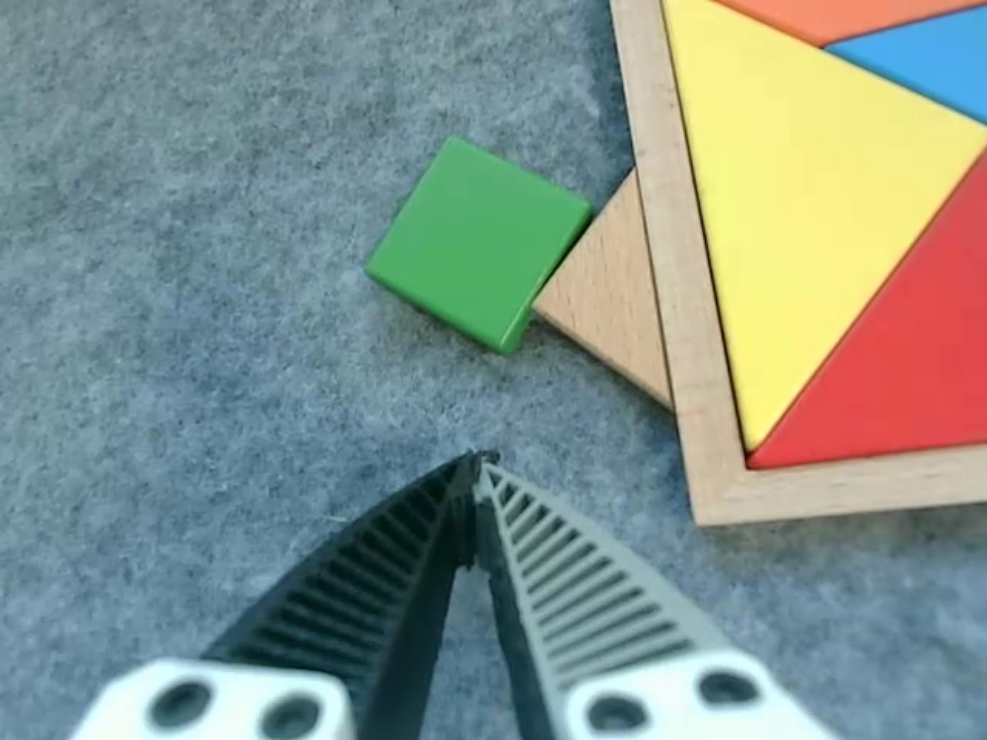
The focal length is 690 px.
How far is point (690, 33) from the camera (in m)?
0.141
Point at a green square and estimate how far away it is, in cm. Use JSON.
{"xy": [480, 238], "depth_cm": 14.5}
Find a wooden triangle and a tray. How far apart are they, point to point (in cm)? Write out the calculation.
Wooden triangle: at (609, 295), depth ≈ 13.8 cm
Tray: at (677, 232), depth ≈ 13.6 cm
Gap across the image ≈ 1.8 cm
Depth gap = 13.8 − 13.6 = 0.2 cm
Distance = √(gap across the image² + depth gap²) = √(1.8² + 0.2²) = 1.8 cm
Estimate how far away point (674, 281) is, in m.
0.134
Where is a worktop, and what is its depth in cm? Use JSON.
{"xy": [187, 309], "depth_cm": 17.4}
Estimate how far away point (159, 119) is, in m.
0.188
